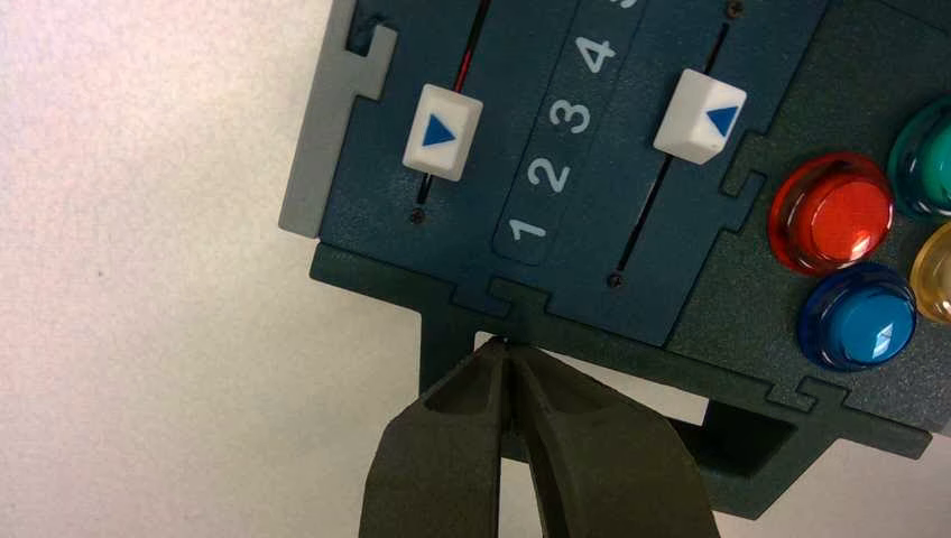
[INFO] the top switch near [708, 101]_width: 1.5 centimeters.
